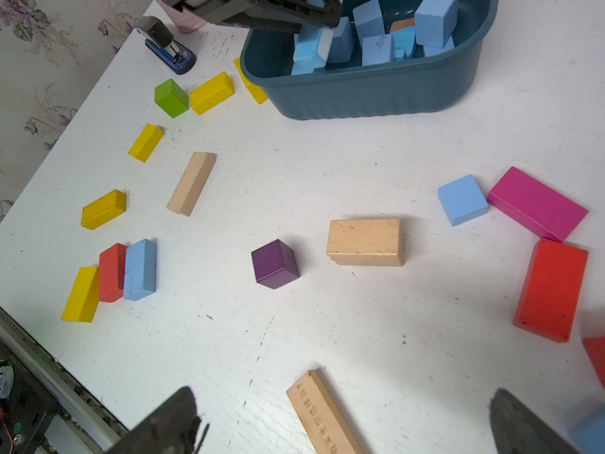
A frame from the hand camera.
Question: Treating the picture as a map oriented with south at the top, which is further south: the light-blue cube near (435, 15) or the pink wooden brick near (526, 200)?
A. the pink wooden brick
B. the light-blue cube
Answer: B.

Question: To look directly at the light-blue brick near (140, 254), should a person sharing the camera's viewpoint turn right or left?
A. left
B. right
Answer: A.

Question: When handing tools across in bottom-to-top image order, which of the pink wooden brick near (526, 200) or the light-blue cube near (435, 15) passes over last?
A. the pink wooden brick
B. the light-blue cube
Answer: B.

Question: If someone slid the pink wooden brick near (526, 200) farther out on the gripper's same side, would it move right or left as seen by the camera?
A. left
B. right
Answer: B.

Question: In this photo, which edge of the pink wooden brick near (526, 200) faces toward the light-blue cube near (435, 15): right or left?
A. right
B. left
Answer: B.

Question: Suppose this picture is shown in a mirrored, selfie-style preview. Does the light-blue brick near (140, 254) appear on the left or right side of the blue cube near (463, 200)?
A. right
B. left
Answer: A.

